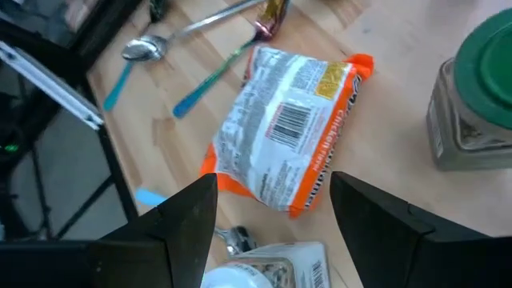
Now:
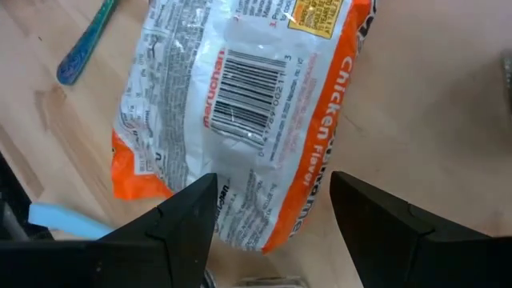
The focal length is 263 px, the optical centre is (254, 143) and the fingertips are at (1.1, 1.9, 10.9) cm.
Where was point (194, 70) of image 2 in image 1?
[267, 109]
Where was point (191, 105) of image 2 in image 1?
[262, 126]
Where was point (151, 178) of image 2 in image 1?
[222, 174]
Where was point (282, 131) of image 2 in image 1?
[306, 139]
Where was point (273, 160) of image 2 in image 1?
[299, 155]
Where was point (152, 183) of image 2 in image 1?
[224, 176]
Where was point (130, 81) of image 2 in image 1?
[231, 114]
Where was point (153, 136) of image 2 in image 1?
[235, 144]
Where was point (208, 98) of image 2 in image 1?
[271, 122]
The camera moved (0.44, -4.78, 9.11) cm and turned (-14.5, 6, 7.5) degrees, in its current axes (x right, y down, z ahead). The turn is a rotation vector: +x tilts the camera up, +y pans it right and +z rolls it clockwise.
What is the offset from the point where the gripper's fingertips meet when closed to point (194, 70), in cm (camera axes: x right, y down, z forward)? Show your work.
Match in image 1: (267, 109)
Lens distortion: small
With the camera's turn undone = (267, 109) rotated by (14.5, -6, -7.5) degrees = (230, 38)
Disparity in x = 230 - 194 = 36 px
Pixels from centre = 230 - 254 = -24 px
Depth = (focal length × move right - pixels from centre × move ahead) / disparity = (263 × 0.44 - (-24) × 9.11) / 36 = (115.72 - (-218.64)) / 36 = 334.36 / 36 = 9.3 cm
Right of the camera = (x - centre x) × depth / focal length = (194 - 254) × 9.3 / 263 = -2.1 cm
Down from the camera = (y - centre y) × depth / focal length = (70 - 143) × 9.3 / 263 = -2.6 cm
Offset = (right, down, depth) - fingertips = (-2.1, -2.6, 9.3) - (1.1, 1.9, 10.9) = (-3.2, -4.5, -1.6) cm
Between the fingers? no
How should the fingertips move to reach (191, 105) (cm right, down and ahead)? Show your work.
Match in image 1: (262, 126)
Lens distortion: small
With the camera's turn undone = (262, 126) rotated by (14.5, -6, -7.5) degrees = (227, 57)
Disparity in y = 57 - 105 = -48 px
Pixels from centre = 57 - 143 = -86 px
Depth = (focal length × move down - pixels from centre × move ahead) / disparity = (263 × (-4.78) - (-86) × 9.11) / (-48) = (-1257.14 - (-783.46)) / (-48) = -473.68 / (-48) = 9.9 cm
Right of the camera = (x - centre x) × depth / focal length = (191 - 254) × 9.9 / 263 = -2.4 cm
Down from the camera = (y - centre y) × depth / focal length = (105 - 143) × 9.9 / 263 = -1.4 cm
Offset = (right, down, depth) - fingertips = (-2.4, -1.4, 9.9) - (1.1, 1.9, 10.9) = (-3.5, -3.3, -1.0) cm
Between the fingers? no
